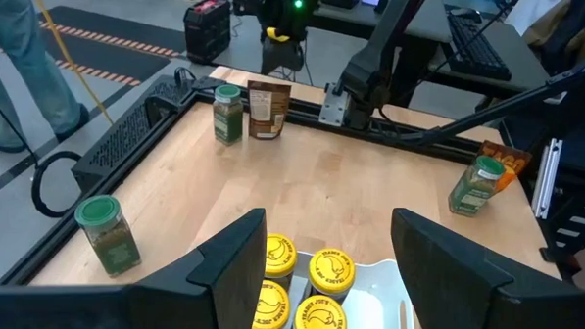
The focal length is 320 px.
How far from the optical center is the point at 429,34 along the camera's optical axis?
83.4cm

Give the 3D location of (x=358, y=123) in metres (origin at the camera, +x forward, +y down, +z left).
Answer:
(0.680, -0.087, -0.141)

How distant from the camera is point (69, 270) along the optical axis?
0.404m

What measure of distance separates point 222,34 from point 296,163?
2441 mm

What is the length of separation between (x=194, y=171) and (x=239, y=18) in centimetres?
318.1

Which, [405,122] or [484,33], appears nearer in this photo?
[405,122]

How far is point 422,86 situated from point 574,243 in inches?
21.28

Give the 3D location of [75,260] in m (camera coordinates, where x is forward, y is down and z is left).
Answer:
(0.415, 0.127, 0.284)

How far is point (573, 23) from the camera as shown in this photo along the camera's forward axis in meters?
1.214

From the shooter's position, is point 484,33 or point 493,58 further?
point 484,33

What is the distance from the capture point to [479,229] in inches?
21.18

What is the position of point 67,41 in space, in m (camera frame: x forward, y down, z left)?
(2.596, -0.993, 1.820)

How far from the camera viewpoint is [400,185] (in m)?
0.597

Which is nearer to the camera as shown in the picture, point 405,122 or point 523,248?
point 523,248

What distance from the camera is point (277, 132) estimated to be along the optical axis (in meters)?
0.642

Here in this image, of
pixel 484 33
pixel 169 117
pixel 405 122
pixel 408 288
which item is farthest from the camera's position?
pixel 484 33

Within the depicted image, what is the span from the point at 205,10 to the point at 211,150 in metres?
2.214

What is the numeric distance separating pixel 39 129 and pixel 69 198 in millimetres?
694

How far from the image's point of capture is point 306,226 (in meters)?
0.501

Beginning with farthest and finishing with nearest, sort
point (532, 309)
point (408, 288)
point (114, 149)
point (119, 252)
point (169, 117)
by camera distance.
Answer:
point (114, 149) → point (169, 117) → point (119, 252) → point (408, 288) → point (532, 309)

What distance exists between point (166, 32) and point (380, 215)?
117.82 inches

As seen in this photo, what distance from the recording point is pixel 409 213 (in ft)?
0.316

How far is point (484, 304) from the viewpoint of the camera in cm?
5.9
